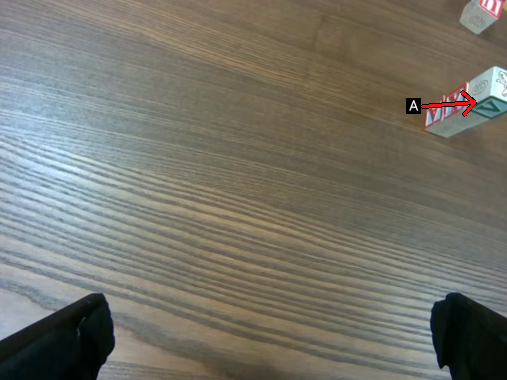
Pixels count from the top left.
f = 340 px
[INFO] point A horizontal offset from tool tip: right 7.0 in
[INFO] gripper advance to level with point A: 9.4 in
